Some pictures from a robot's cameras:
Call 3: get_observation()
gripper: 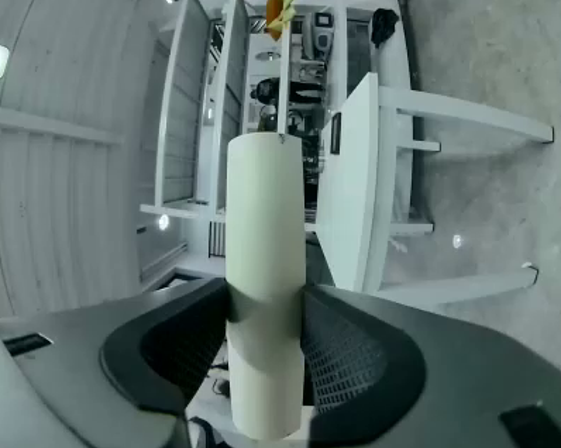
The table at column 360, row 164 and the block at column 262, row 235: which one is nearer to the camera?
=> That would be the block.
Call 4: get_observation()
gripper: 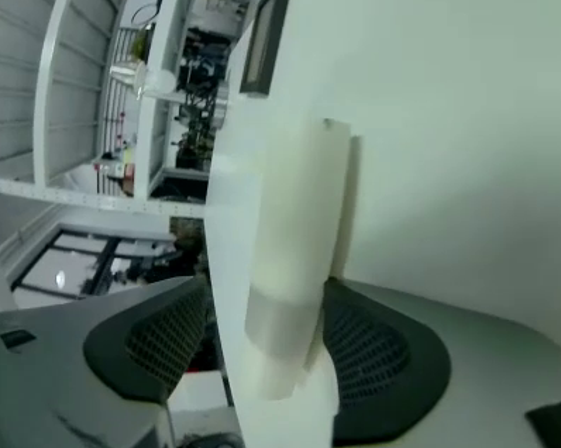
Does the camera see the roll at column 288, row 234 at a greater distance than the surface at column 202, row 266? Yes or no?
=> No.
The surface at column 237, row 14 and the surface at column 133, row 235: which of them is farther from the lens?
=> My answer is the surface at column 133, row 235.
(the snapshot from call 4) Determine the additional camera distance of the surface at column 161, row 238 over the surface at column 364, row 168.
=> 462.4 cm behind.
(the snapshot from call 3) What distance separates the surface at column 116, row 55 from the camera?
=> The depth is 135.0 cm.
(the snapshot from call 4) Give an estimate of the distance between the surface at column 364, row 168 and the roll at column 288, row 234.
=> Best guess: 4.5 cm.
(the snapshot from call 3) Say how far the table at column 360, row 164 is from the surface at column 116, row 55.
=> approx 254.4 cm
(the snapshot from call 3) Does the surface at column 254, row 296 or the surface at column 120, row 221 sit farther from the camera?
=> The surface at column 120, row 221, it's more distant.
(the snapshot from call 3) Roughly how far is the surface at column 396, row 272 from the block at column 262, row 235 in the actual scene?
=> ~180.1 cm
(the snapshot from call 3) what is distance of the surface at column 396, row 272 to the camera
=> That's 160.4 cm.
